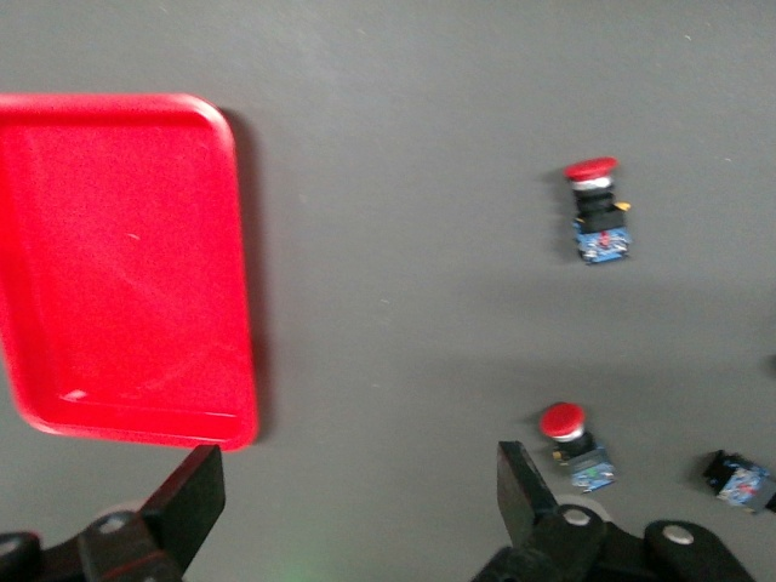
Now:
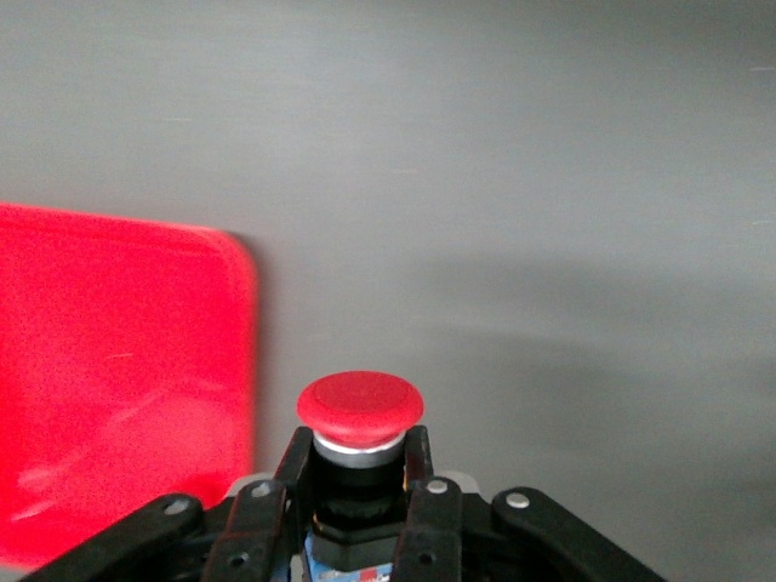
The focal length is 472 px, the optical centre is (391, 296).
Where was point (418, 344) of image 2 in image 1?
[395, 193]
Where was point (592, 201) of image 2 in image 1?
[534, 36]
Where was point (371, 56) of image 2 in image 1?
out of view
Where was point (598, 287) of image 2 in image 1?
[549, 118]
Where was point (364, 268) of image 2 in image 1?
[340, 126]
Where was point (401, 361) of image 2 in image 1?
[382, 211]
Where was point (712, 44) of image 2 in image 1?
out of view
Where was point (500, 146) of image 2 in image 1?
out of view
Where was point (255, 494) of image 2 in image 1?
on the gripper
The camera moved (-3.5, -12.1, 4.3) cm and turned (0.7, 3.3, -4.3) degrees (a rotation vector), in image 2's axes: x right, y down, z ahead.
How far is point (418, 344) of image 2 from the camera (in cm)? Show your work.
Same point in image 1: (395, 193)
Lens distortion: small
Corrected for the turn = (395, 193) rotated by (-0.7, -3.3, 4.3) degrees = (375, 199)
Parallax in y = 199 - 344 = -145 px
Pixels from centre = 199 - 296 = -97 px
Depth = (focal length * move down - pixels from centre * move ahead) / parallax = (472 * (-12.1) - (-97) * 4.3) / (-145) = (-5711.2 - (-417.1)) / (-145) = -5294.1 / (-145) = 36.5 cm
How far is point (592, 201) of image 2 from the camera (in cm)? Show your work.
Same point in image 1: (534, 36)
Lens distortion: small
Corrected for the turn = (534, 36) rotated by (-0.7, -3.3, 4.3) degrees = (522, 58)
Parallax in y = 58 - 201 = -143 px
Pixels from centre = 58 - 296 = -238 px
Depth = (focal length * move down - pixels from centre * move ahead) / parallax = (472 * (-12.1) - (-238) * 4.3) / (-143) = (-5711.2 - (-1023.4)) / (-143) = -4687.8 / (-143) = 32.8 cm
